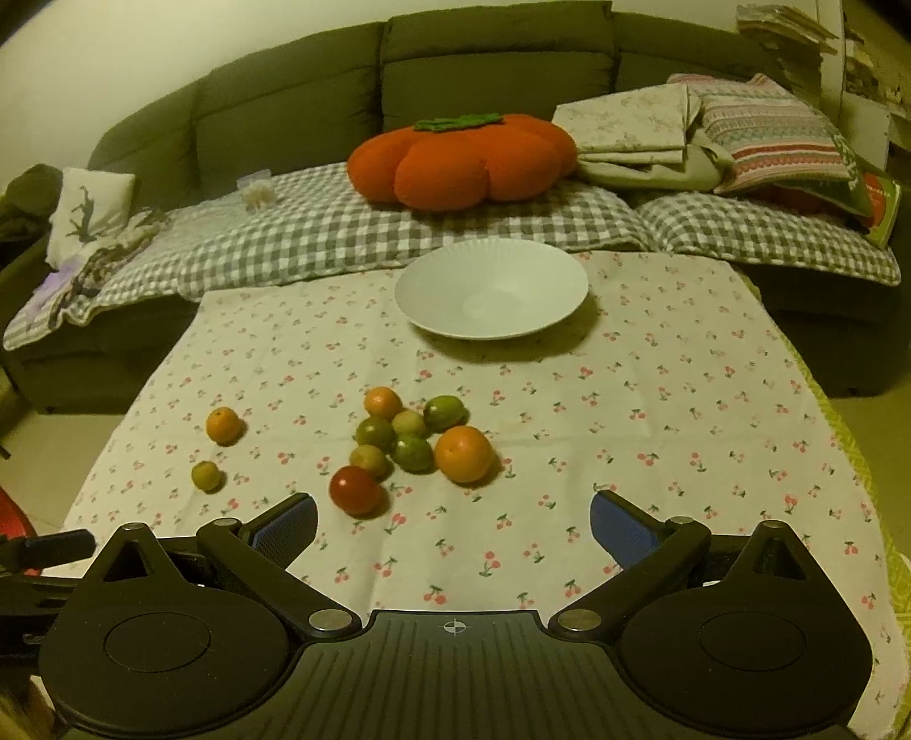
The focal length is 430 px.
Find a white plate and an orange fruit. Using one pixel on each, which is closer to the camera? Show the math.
White plate: at (476, 288), depth ~ 49.5 cm
Orange fruit: at (463, 453), depth ~ 29.7 cm
Compare the depths: 29.7 < 49.5
Answer: orange fruit
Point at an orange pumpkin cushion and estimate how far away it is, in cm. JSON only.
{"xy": [444, 163], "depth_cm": 50.1}
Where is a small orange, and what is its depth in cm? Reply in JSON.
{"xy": [222, 425], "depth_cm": 35.8}
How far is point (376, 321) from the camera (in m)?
0.472
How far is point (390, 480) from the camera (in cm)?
32.1
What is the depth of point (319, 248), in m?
0.566
